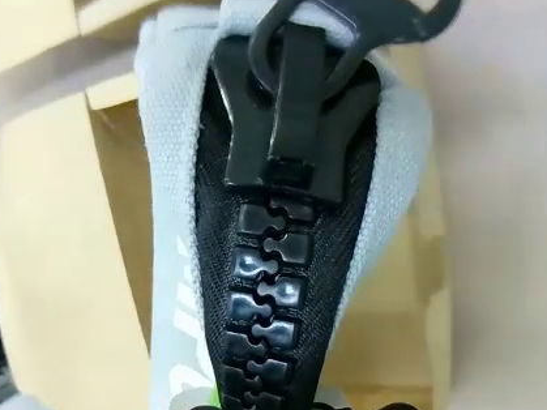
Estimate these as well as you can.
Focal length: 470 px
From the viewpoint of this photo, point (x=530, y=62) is 10 in away.
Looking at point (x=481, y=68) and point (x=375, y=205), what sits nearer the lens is point (x=375, y=205).
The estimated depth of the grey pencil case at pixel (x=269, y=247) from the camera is 4 in.
